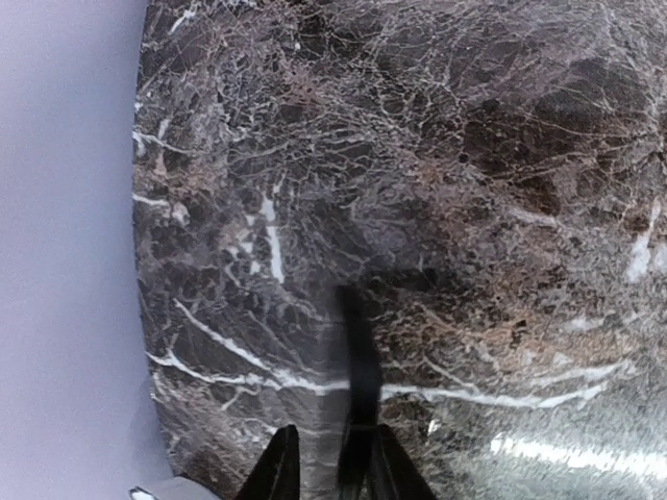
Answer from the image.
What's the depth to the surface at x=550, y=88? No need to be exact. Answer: 94 mm
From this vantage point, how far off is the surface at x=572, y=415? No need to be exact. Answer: 102 mm
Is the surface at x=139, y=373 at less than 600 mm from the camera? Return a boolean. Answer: true
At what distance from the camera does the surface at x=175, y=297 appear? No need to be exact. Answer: 211 mm
